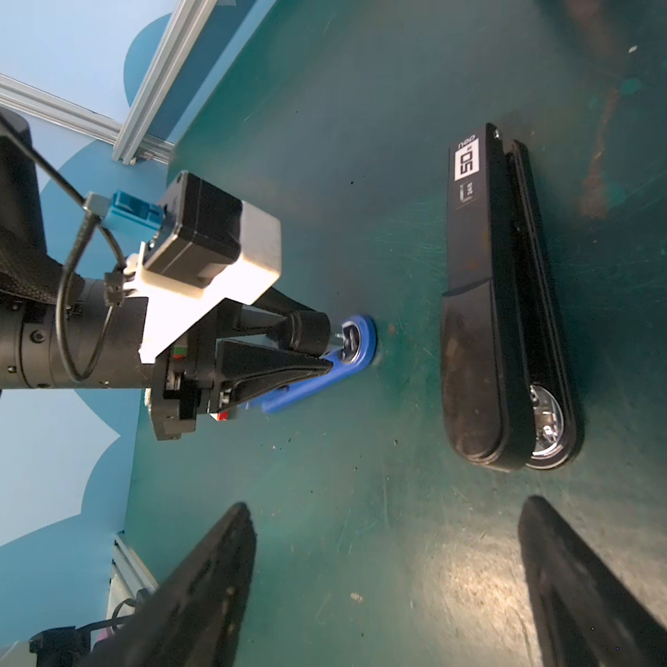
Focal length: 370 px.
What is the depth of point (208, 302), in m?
0.16
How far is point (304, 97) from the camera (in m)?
0.39
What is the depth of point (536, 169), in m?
0.19
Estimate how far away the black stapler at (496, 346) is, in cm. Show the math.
True span: about 13.9 cm
Edge pixels: (458, 145), (520, 468)
Apparent span = sqrt((520 - 458)^2 + (468 - 145)^2) = 329 px
Distance from the camera = focal length * true span / apparent span = 370 * 13.9 / 329 = 15.6 cm
